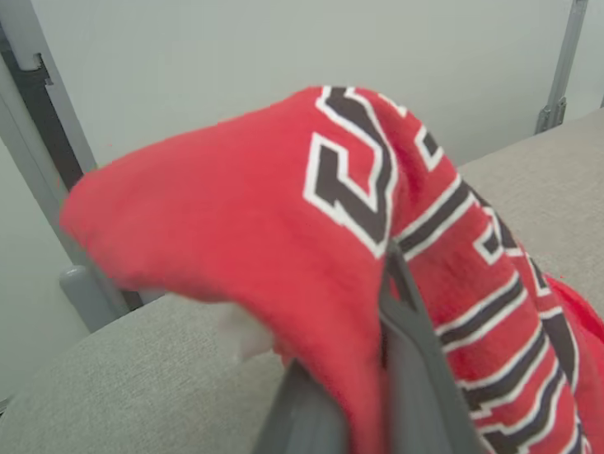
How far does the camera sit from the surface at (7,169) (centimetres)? approx. 49.4 centimetres
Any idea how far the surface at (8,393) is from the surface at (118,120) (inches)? approx. 16.5 inches
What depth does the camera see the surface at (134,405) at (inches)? approx. 10.9 inches
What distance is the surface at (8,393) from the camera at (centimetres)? approx. 62.0 centimetres
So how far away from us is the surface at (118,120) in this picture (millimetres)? approx. 525 millimetres
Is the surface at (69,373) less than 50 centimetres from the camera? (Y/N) Y
